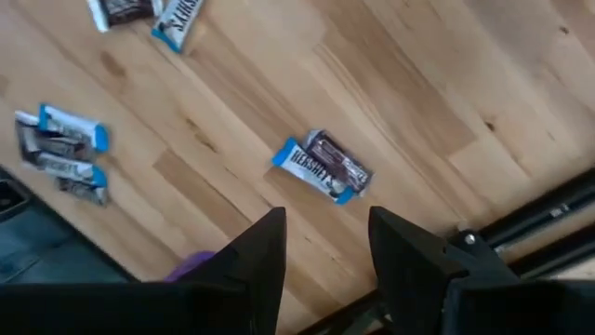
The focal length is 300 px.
Side of the dark brown candy bar located at (348, 170) with respect to the end effector: left or right?
=> Pretty sure it's right.
Tool tip moves 30 centimeters along its heading. Still short of the dark brown candy bar located at (348, 170) afterwards? True or false?
=> False.
